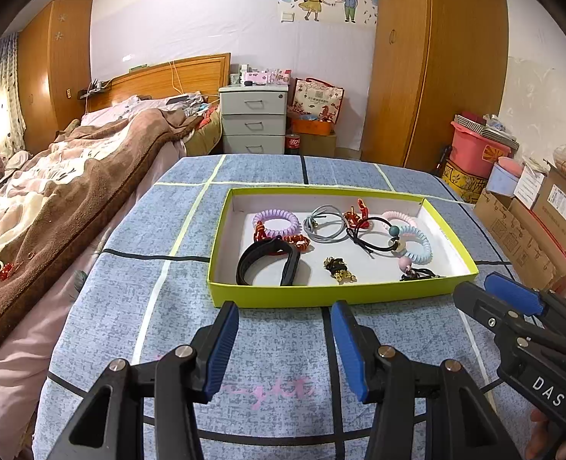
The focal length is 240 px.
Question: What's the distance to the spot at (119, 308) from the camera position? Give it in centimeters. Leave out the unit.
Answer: 17.1

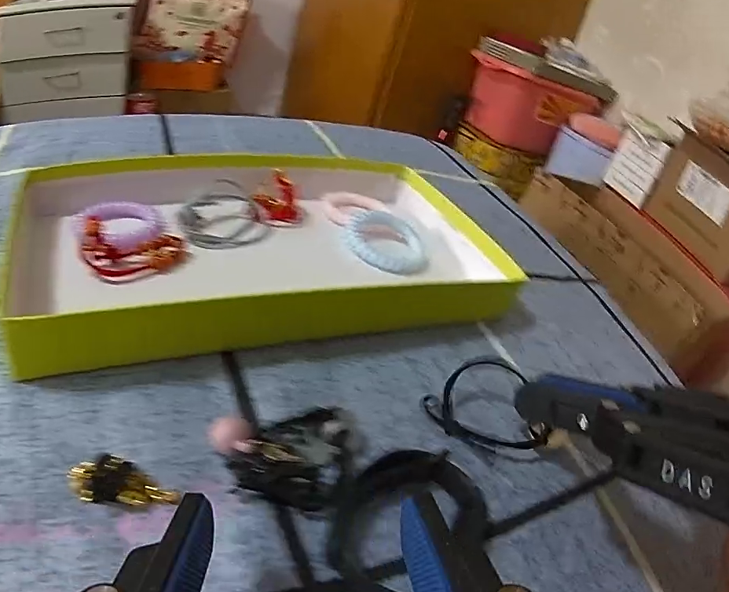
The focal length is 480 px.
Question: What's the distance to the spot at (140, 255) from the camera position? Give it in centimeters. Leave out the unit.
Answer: 23.6

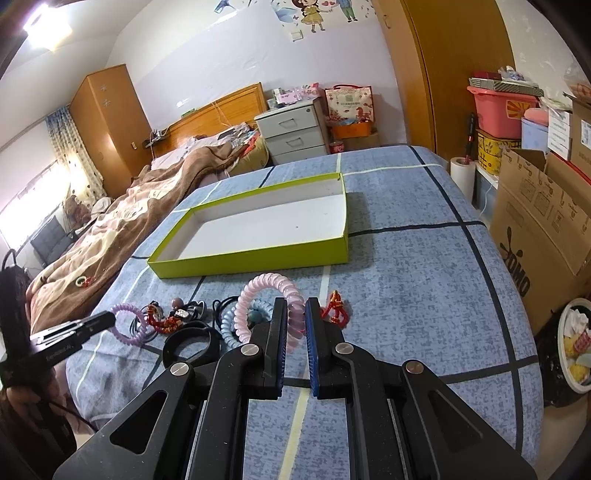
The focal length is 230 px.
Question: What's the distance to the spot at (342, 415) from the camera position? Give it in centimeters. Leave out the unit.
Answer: 11.3

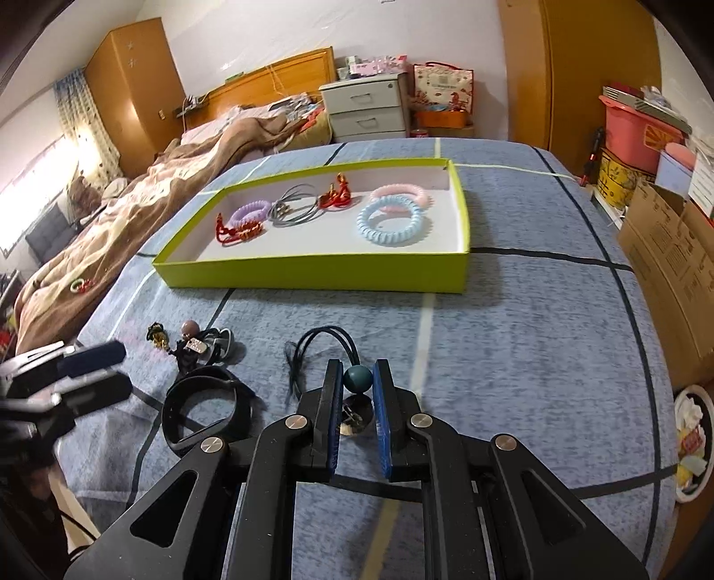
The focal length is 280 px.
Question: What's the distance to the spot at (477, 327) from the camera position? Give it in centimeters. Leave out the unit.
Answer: 14.6

